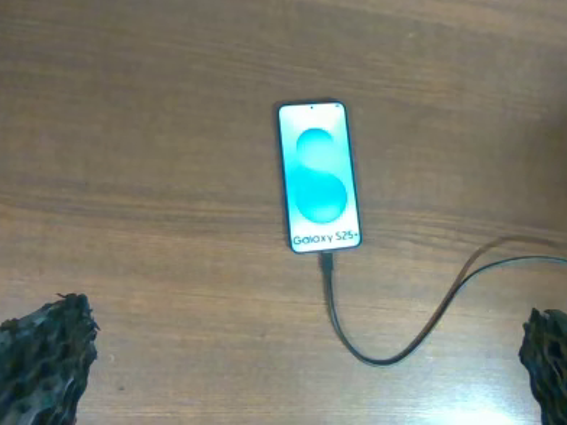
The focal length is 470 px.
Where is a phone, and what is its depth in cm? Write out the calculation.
Location: (321, 200)
Opposite edges: (310, 102), (326, 250)
Apparent span = sqrt((326 - 310)**2 + (250 - 102)**2) = 149 px
Physical span ~ 16.0 cm
Depth = focal length * physical span / apparent span = 470 * 16.0 / 149 = 50.5 cm
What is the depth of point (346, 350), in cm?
47.9
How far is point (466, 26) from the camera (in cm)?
57.8
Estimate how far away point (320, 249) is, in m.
0.488
